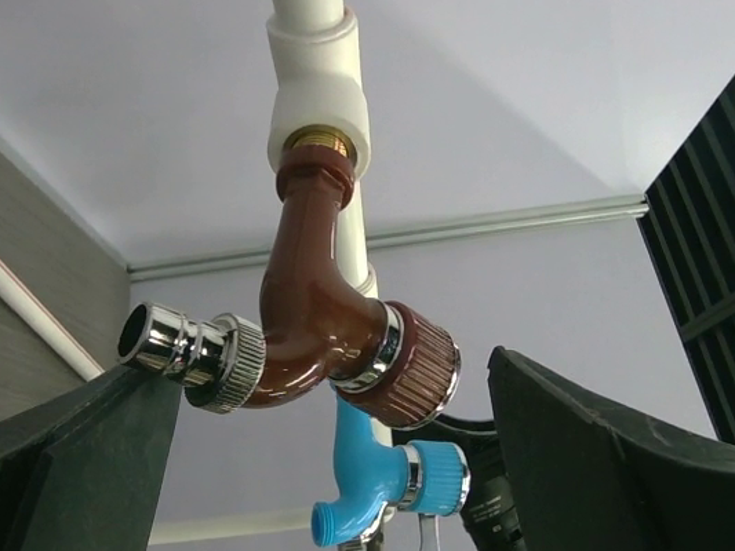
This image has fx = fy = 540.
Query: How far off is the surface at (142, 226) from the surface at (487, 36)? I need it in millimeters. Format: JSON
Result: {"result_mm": 582}
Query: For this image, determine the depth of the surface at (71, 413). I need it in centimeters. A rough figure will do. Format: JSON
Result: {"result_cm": 9}
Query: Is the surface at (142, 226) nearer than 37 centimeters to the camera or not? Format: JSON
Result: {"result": false}
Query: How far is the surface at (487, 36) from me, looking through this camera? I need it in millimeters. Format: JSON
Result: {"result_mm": 615}
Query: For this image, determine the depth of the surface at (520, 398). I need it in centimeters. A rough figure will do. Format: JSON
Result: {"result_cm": 12}
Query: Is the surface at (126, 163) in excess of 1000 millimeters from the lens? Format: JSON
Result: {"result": false}
